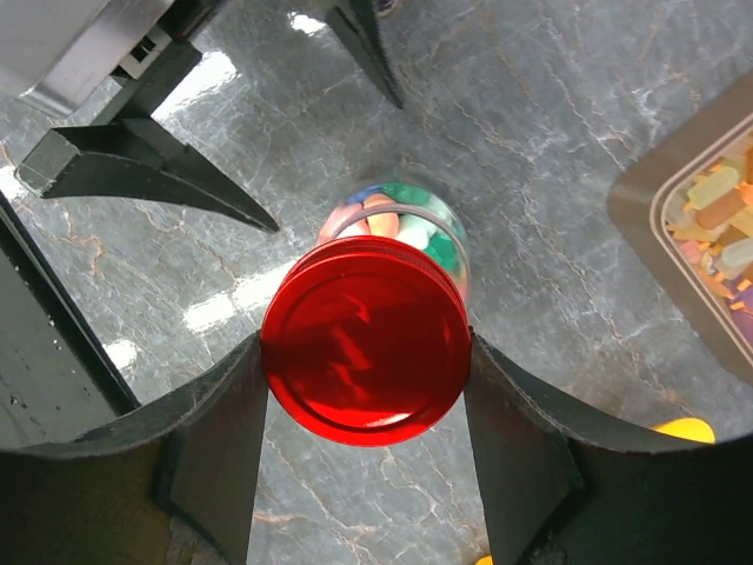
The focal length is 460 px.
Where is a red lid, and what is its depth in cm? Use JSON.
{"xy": [367, 334], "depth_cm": 13.2}
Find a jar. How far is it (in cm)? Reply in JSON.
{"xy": [404, 212], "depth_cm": 23.0}
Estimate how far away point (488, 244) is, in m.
0.306
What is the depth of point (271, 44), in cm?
27.4
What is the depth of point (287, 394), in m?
0.136
